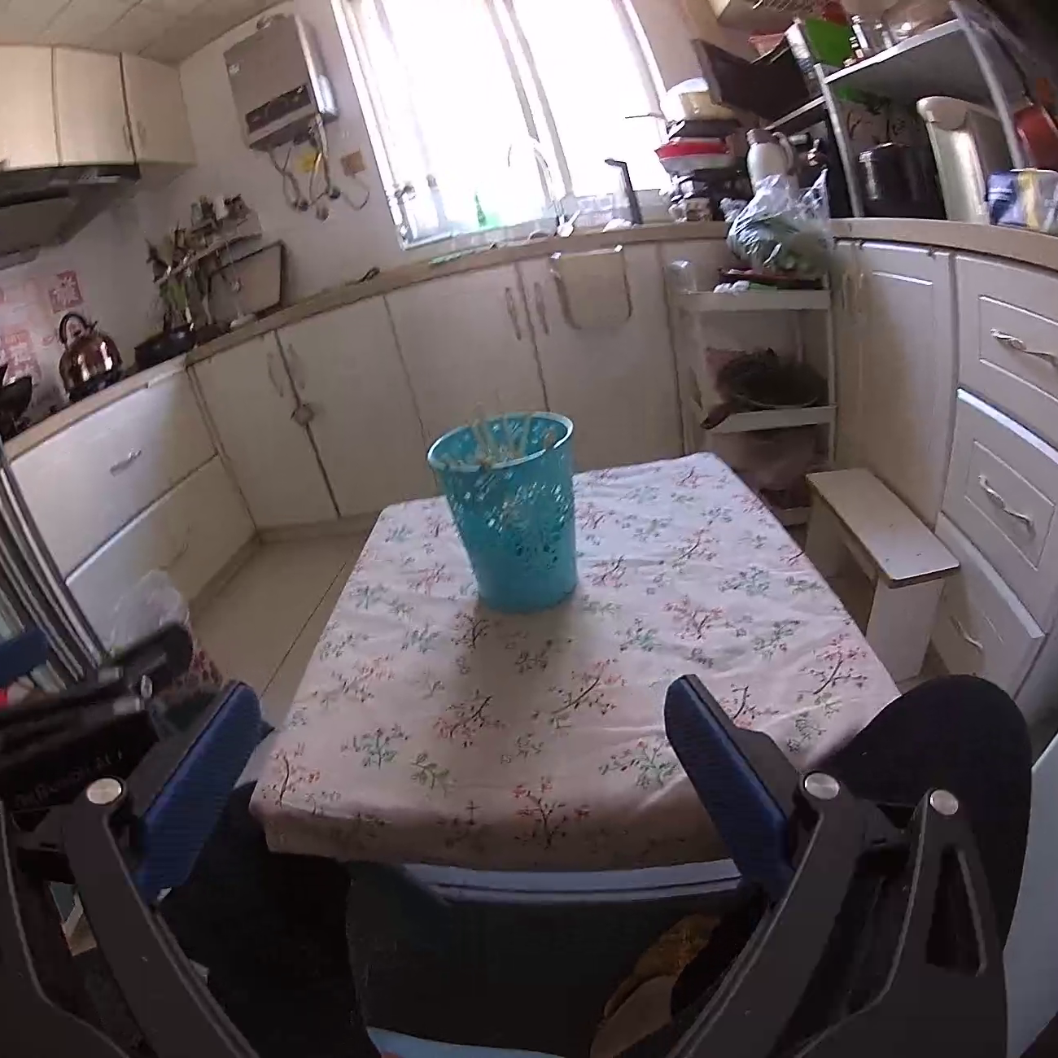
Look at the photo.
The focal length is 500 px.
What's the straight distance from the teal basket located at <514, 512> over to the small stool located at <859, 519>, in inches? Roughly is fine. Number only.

28

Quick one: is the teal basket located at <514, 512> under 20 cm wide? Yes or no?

yes

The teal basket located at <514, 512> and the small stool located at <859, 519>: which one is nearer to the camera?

teal basket

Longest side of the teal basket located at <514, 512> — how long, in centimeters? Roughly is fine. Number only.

19

